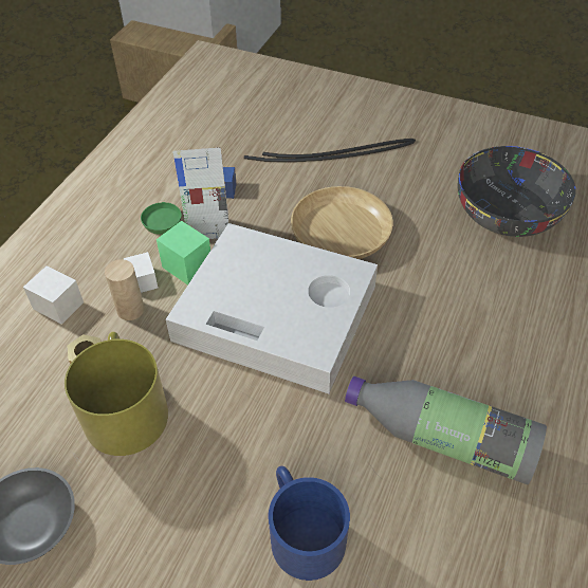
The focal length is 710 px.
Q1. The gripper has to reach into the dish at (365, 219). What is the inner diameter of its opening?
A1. 133 mm.

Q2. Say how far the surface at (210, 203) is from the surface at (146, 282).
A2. 132 mm.

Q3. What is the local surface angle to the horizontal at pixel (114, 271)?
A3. 0 deg.

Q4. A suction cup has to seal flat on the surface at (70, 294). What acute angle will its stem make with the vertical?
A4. 89 deg.

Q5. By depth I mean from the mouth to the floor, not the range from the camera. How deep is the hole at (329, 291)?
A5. 14 mm.

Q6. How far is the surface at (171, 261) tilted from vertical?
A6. 0 deg.

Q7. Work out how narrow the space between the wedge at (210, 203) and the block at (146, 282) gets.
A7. 66 mm.

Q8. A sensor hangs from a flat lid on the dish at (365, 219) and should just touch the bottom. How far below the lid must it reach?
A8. 19 mm.

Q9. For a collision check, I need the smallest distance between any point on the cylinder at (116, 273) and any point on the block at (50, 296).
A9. 45 mm.

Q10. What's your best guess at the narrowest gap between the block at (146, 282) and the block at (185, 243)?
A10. 13 mm.

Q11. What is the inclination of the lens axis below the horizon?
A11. 50 deg.

